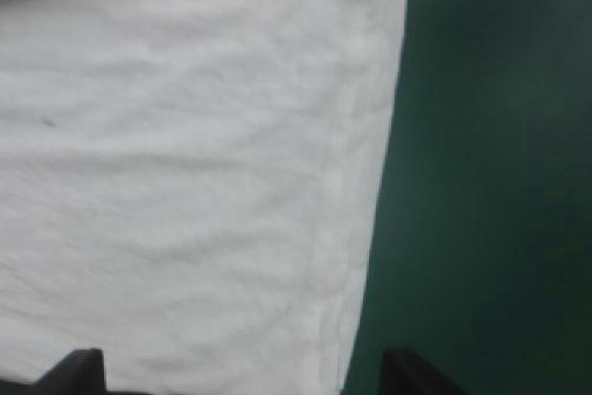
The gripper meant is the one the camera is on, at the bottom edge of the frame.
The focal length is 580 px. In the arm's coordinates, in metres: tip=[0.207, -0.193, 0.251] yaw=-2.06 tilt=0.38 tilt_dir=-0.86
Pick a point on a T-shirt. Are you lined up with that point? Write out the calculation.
T-shirt: pixel (130, 185)
Going straight down, the gripper lands at: (196, 299)
Error right in the image ≈ -0.031 m
Error up in the image ≈ 0.058 m
Image right, in the arm's axes = (cos(yaw), sin(yaw)) = (cos(-2.06), sin(-2.06)) = (-0.470, -0.883)
Image up, in the arm's axes = (-sin(yaw), cos(yaw)) = (0.883, -0.470)
Move = error right · image right + error up · image up = -0.031 · (-0.470, -0.883) + 0.058 · (0.883, -0.470) = (0.066, 0.000) m
New position = tip + move = (0.207, -0.193) + (0.066, 0.000) = (0.273, -0.193) m
Distance to move = √(0.066² + 0.000²) = 0.066 m
Lined up (within 0.02 m)? 0.066 ≥ 0.02, so no
